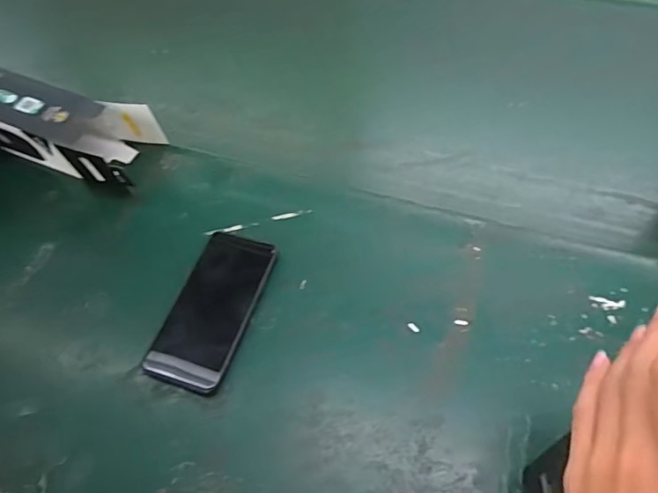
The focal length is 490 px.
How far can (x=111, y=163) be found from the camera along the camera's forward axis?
0.612 metres

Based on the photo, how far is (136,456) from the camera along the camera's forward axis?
414 mm

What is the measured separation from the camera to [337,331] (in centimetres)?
47.2

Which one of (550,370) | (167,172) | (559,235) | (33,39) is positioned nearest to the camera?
(550,370)

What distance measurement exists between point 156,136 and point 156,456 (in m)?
0.386

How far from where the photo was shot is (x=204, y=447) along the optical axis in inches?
16.41

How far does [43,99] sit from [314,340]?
0.445 meters

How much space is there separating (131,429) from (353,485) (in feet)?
0.651

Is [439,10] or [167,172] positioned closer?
[167,172]

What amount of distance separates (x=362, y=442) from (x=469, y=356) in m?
0.127

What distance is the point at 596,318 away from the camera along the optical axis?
47.3cm

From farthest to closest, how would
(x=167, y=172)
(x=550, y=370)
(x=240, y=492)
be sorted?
(x=167, y=172)
(x=550, y=370)
(x=240, y=492)

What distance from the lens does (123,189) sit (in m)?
0.597

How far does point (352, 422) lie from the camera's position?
0.424 metres

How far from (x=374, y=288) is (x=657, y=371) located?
279 millimetres

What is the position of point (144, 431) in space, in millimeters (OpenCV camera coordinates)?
(-162, 163, 424)

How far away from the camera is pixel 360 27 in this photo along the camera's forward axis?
0.867 m

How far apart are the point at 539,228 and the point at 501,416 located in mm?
209

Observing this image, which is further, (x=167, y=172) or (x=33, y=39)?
(x=33, y=39)

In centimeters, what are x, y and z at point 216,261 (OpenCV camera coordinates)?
(-11.7, 1.6, 50.4)

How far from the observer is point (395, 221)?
536 mm

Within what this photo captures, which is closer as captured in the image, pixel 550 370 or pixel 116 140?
pixel 550 370

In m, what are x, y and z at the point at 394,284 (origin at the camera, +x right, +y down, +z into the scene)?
(0.066, 0.039, 0.499)
